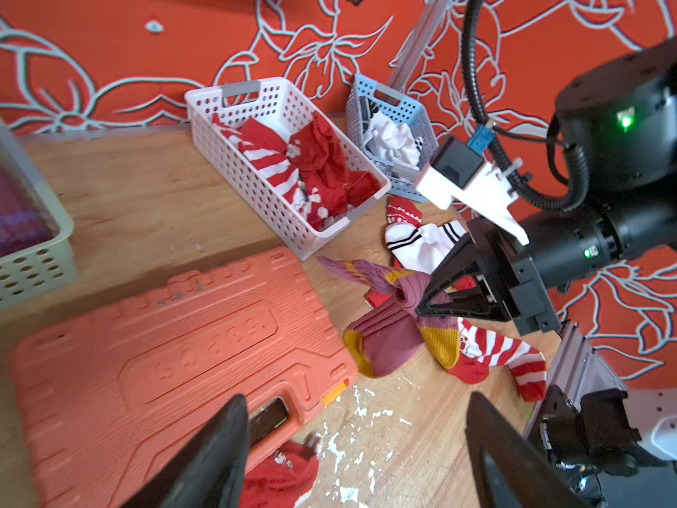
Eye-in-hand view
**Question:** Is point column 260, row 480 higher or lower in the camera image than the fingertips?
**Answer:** Point column 260, row 480 is lower in the camera image.

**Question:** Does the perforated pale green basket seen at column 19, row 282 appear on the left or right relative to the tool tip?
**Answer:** Easy: left.

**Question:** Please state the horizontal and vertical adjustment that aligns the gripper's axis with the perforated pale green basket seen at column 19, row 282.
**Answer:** Move 31.5 cm to the left and 6.2 cm down.

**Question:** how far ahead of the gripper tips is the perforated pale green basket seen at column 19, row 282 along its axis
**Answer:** 16.1 cm in the pointing direction.

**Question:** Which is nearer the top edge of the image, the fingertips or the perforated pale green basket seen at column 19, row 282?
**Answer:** The perforated pale green basket seen at column 19, row 282 is nearer the top of the image than the fingertips.

